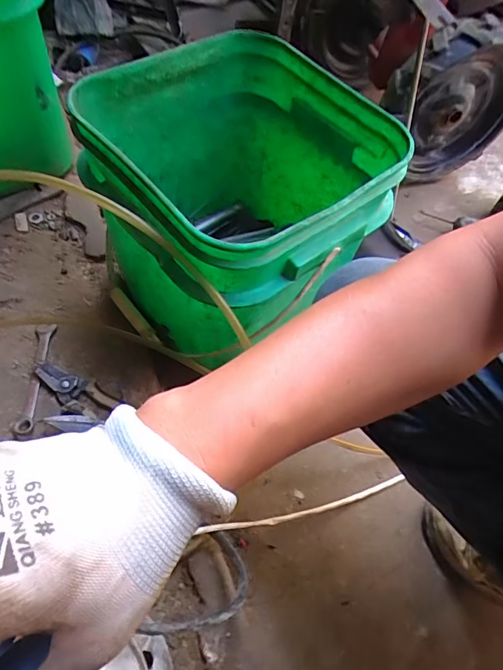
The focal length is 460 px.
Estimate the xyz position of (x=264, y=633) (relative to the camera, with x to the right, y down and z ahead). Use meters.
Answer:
(0.015, 0.363, 0.554)

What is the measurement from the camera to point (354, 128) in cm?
58.4

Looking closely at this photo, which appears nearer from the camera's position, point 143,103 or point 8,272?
point 143,103

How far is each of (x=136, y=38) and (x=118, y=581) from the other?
139.7 cm

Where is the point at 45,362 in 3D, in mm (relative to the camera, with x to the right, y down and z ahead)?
(-281, 37, 621)

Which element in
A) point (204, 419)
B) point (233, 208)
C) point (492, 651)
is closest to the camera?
point (204, 419)

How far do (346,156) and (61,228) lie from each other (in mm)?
478

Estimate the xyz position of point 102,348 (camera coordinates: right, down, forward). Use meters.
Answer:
(-0.214, 0.019, 0.656)

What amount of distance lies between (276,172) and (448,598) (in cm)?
64.6

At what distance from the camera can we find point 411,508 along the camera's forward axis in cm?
62.9

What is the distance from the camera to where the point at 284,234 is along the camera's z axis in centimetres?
41.1

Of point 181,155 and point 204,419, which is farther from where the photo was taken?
point 181,155

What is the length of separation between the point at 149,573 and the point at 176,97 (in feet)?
1.983

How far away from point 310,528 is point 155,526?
1.578ft

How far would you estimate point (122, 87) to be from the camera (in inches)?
21.82

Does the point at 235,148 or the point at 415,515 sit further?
the point at 235,148

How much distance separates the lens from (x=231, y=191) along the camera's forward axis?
78.8 cm

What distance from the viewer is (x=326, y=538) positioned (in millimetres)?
606

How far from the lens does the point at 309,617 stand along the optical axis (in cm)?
56.8

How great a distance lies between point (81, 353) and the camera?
25.60 inches

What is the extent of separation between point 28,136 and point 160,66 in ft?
0.938

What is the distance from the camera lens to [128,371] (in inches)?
25.43

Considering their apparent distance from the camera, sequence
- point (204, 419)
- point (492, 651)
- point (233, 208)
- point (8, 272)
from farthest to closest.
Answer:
point (233, 208) → point (8, 272) → point (492, 651) → point (204, 419)
